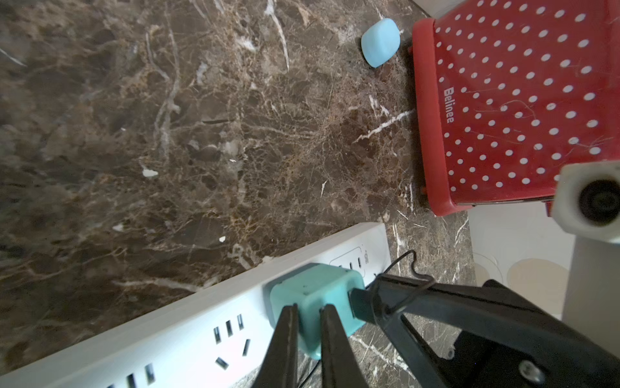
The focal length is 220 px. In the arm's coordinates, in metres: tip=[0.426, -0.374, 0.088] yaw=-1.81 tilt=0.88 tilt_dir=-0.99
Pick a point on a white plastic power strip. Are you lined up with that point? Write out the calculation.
White plastic power strip: at (188, 322)
Going straight down, the gripper lands at: (303, 314)
Gap right in the picture ≈ -0.038 m
Gap up in the picture ≈ -0.006 m
Picture right, in the arm's axes = (cos(yaw), sin(yaw)) = (cos(-1.81), sin(-1.81)) = (-0.237, -0.972)
Picture up, in the arm's axes = (-sin(yaw), cos(yaw)) = (0.972, -0.237)
Move = gap right × picture right + gap up × picture up = -0.038 × (-0.237, -0.972) + (-0.006) × (0.972, -0.237) = (0.003, 0.038) m
Goal = tip + move = (0.426, -0.374) + (0.003, 0.038) = (0.429, -0.336) m
Distance to move = √(0.003² + 0.038²) = 0.038 m
Lined up (within 0.02 m)? 0.038 ≥ 0.02, so no
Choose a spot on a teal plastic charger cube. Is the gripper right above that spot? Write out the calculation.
Teal plastic charger cube: at (312, 295)
Going straight down, the gripper lands at: (303, 314)
Gap right in the picture ≈ 0.006 m
Gap up in the picture ≈ 0.007 m
Picture right, in the arm's axes = (cos(yaw), sin(yaw)) = (cos(-1.81), sin(-1.81)) = (-0.237, -0.972)
Picture up, in the arm's axes = (-sin(yaw), cos(yaw)) = (0.972, -0.237)
Move = gap right × picture right + gap up × picture up = 0.006 × (-0.237, -0.972) + 0.007 × (0.972, -0.237) = (0.005, -0.007) m
Goal = tip + move = (0.426, -0.374) + (0.005, -0.007) = (0.431, -0.381) m
Distance to move = √(0.005² + (-0.007)²) = 0.009 m
Lined up (within 0.02 m)? 0.009 < 0.02, so yes
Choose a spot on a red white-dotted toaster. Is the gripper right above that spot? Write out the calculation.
Red white-dotted toaster: at (503, 101)
Going straight down, the gripper lands at: (303, 314)
Gap right in the picture ≈ 0.261 m
Gap up in the picture ≈ 0.169 m
Picture right, in the arm's axes = (cos(yaw), sin(yaw)) = (cos(-1.81), sin(-1.81)) = (-0.237, -0.972)
Picture up, in the arm's axes = (-sin(yaw), cos(yaw)) = (0.972, -0.237)
Move = gap right × picture right + gap up × picture up = 0.261 × (-0.237, -0.972) + 0.169 × (0.972, -0.237) = (0.102, -0.294) m
Goal = tip + move = (0.426, -0.374) + (0.102, -0.294) = (0.528, -0.668) m
Distance to move = √(0.102² + (-0.294)²) = 0.311 m
Lined up (within 0.02 m)? 0.311 ≥ 0.02, so no
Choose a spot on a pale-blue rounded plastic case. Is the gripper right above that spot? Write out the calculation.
Pale-blue rounded plastic case: at (381, 41)
Going straight down, the gripper lands at: (303, 314)
Gap right in the picture ≈ 0.147 m
Gap up in the picture ≈ 0.232 m
Picture right, in the arm's axes = (cos(yaw), sin(yaw)) = (cos(-1.81), sin(-1.81)) = (-0.237, -0.972)
Picture up, in the arm's axes = (-sin(yaw), cos(yaw)) = (0.972, -0.237)
Move = gap right × picture right + gap up × picture up = 0.147 × (-0.237, -0.972) + 0.232 × (0.972, -0.237) = (0.191, -0.198) m
Goal = tip + move = (0.426, -0.374) + (0.191, -0.198) = (0.617, -0.572) m
Distance to move = √(0.191² + (-0.198)²) = 0.275 m
Lined up (within 0.02 m)? 0.275 ≥ 0.02, so no
